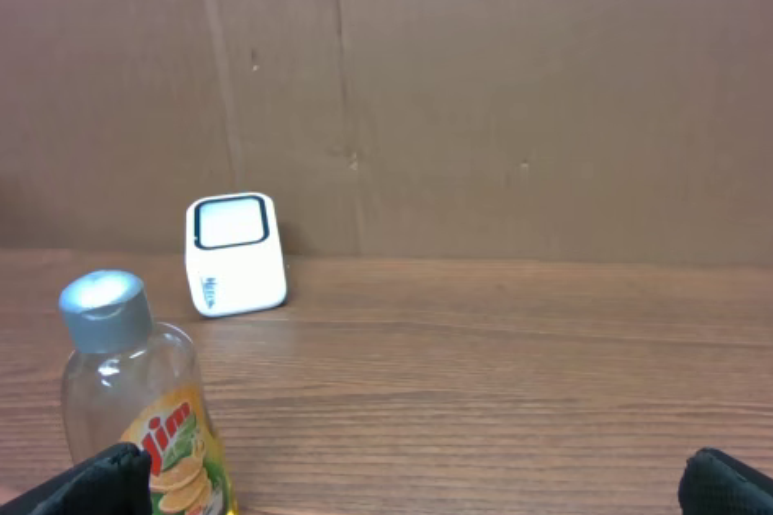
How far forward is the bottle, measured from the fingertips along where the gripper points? Approximately 11.3 cm.
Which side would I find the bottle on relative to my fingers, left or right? Left.
